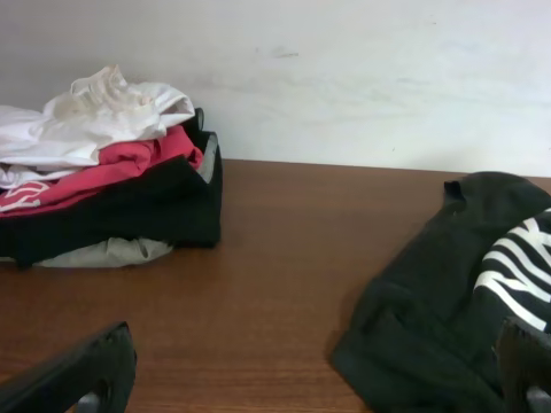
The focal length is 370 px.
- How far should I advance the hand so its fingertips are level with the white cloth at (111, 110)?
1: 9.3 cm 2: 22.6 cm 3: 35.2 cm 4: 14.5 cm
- 3
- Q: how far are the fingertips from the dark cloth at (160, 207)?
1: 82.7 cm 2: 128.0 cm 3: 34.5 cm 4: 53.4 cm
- 3
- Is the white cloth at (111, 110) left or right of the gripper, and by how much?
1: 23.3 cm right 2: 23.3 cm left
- 2
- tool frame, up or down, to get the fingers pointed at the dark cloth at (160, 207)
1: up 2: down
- 2
